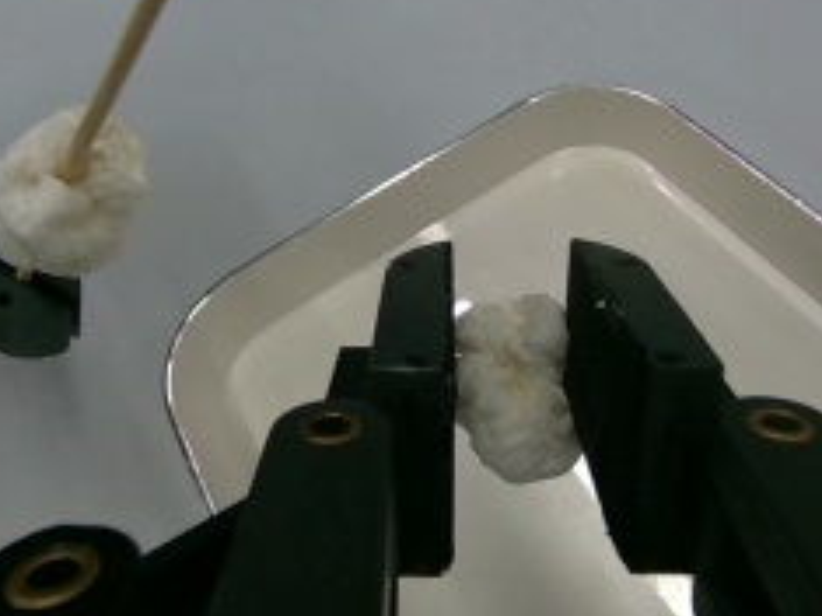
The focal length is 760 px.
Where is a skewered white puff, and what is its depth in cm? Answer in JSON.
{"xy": [512, 334], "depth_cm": 9.3}
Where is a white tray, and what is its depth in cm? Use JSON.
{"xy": [592, 166], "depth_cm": 21.9}
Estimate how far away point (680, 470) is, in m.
0.075
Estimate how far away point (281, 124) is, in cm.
26.1
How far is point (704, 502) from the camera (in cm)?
7.2
